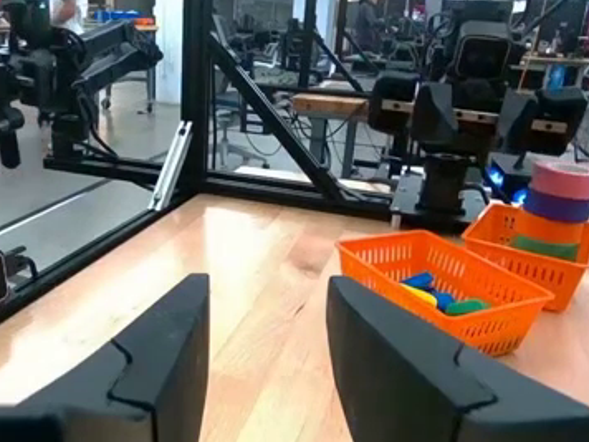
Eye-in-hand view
How far does the tape near (566, 179) lie from the point of view of this shot?
A. 533 millimetres
B. 761 millimetres
A.
Need depth of the spot at (407, 434) from the camera.
A. 52 millimetres
B. 74 millimetres
C. 104 millimetres
D. 146 millimetres
B.
the spot at (303, 224) vs the spot at (315, 328), which is further away
A. the spot at (303, 224)
B. the spot at (315, 328)
A.
